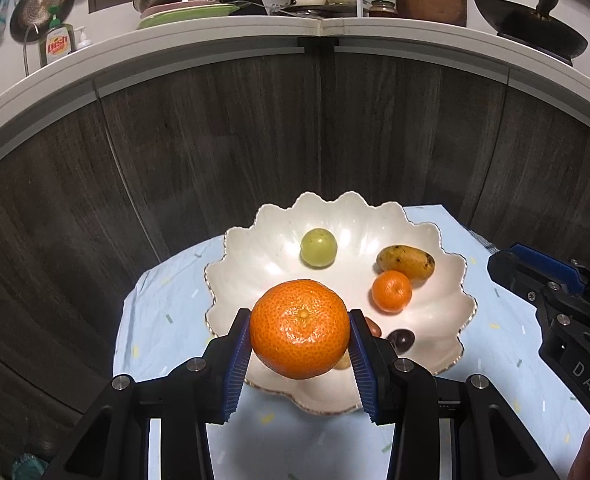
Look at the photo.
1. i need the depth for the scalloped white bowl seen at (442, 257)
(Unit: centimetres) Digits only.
27.7
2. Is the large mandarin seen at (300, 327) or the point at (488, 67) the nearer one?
large mandarin seen at (300, 327)
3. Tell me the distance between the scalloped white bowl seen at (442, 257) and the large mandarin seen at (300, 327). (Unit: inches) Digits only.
9.9
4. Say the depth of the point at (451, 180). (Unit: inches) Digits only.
16.5
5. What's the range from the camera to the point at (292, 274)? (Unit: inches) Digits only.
13.0
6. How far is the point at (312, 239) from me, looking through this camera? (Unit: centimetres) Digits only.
31.8
